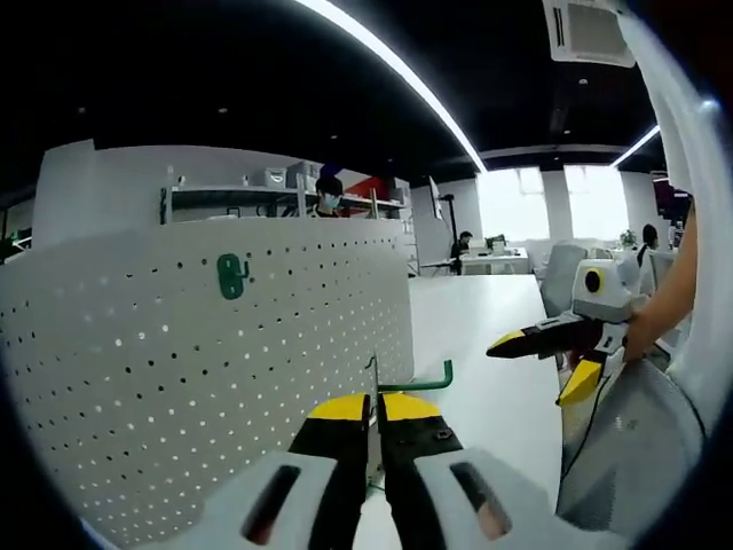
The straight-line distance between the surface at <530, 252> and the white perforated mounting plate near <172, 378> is 5765 millimetres.
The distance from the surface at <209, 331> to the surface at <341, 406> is 174 millimetres.
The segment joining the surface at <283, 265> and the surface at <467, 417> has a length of 412 millimetres.
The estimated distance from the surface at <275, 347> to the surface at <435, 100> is 2843 millimetres.
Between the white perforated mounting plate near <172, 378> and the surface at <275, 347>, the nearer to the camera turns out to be the white perforated mounting plate near <172, 378>.
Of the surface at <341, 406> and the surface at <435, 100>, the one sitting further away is the surface at <435, 100>.
